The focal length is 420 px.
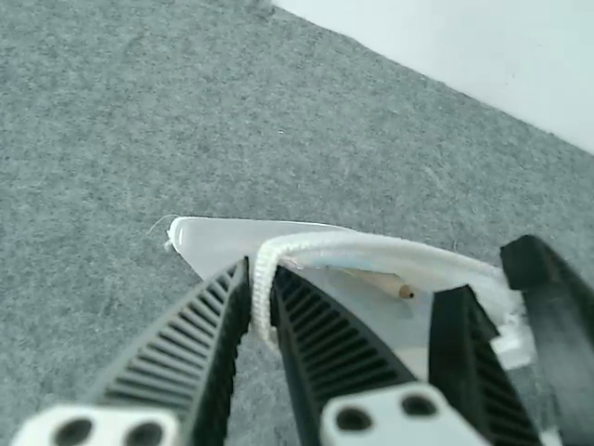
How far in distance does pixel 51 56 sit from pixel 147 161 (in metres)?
0.127

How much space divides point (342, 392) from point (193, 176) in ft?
0.877

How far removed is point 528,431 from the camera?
0.299ft

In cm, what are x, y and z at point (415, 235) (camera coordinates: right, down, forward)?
(9.6, 0.7, 33.5)

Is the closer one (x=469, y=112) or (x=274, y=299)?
(x=274, y=299)

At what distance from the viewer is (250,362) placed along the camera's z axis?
276mm

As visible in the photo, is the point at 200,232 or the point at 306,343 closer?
the point at 306,343

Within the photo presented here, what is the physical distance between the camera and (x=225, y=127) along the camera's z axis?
1.137 ft

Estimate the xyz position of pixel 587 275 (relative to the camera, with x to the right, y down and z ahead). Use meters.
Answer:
(0.241, 0.040, 0.347)

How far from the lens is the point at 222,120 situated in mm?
349

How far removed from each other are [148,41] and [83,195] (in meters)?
0.155

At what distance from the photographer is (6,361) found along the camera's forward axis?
0.255m

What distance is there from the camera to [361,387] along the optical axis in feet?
0.275

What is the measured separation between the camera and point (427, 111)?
1.286 ft

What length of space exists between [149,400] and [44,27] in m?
0.387

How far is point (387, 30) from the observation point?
1.330 ft

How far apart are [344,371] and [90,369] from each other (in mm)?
228

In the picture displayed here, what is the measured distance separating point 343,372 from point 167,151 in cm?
27.9

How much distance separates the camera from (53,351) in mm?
262

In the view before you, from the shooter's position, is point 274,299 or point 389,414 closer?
point 389,414

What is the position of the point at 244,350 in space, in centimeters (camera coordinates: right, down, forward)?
(-3.4, 8.2, 27.9)

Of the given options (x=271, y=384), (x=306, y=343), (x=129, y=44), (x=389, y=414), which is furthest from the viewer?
(x=129, y=44)

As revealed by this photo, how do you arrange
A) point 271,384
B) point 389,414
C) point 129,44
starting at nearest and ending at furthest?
point 389,414 < point 271,384 < point 129,44
